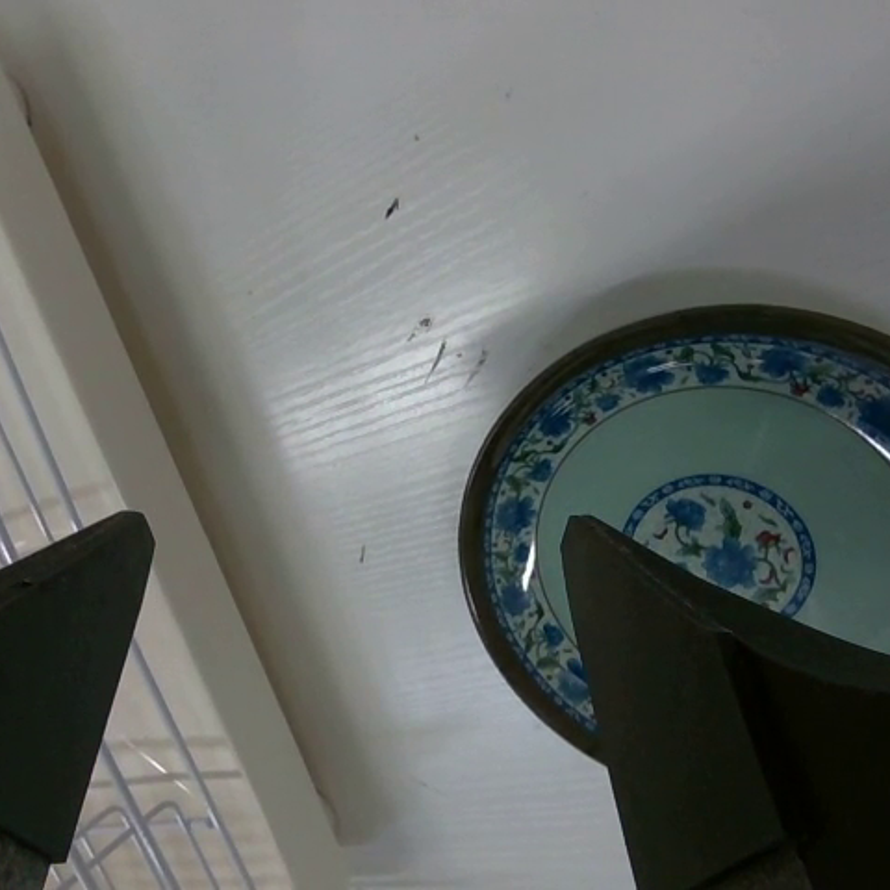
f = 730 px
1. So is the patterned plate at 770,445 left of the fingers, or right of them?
Right.
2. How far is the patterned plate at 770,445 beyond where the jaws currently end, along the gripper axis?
48 mm.
